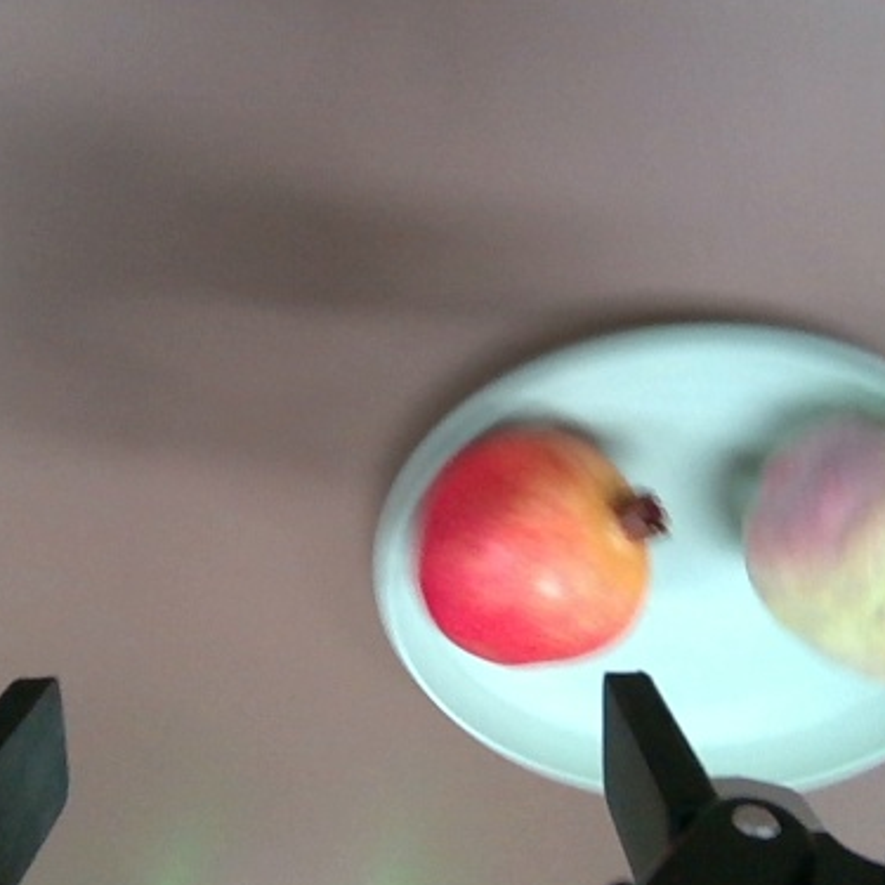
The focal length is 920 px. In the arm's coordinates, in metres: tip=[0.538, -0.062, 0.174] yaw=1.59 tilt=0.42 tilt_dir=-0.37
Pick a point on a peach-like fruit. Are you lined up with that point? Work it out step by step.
Peach-like fruit: pixel (881, 543)
Going straight down, the gripper lands at: (444, 279)
Offset right in the image ≈ 0.136 m
Offset up in the image ≈ -0.046 m
Image right, in the arm's axes = (cos(yaw), sin(yaw)) = (cos(1.59), sin(1.59)) = (-0.019, 1.000)
Image up, in the arm's axes = (-sin(yaw), cos(yaw)) = (-1.000, -0.019)
Move = offset right * image right + offset up * image up = 0.136 * (-0.019, 1.000) + (-0.046) * (-1.000, -0.019) = (0.043, 0.137) m
Goal = tip + move = (0.538, -0.062) + (0.043, 0.137) = (0.581, 0.075) m
Distance to move = sqrt(0.043^2 + 0.137^2) = 0.144 m
Lined up (within 0.02 m)? 0.144 >= 0.02, so no
